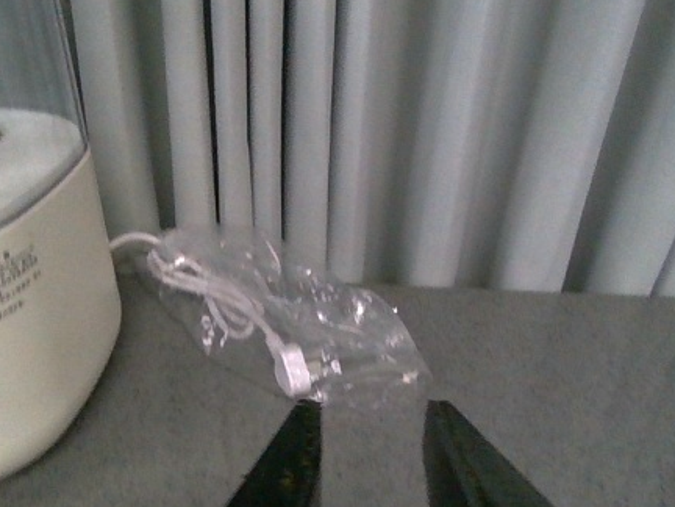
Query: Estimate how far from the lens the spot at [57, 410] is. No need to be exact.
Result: About 35 centimeters from the camera.
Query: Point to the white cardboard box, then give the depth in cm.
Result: I don't see a white cardboard box.
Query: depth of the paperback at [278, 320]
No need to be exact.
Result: I don't see the paperback anywhere in the frame.
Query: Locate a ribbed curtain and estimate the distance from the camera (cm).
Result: [513, 83], 52 centimeters
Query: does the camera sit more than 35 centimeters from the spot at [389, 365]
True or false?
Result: True
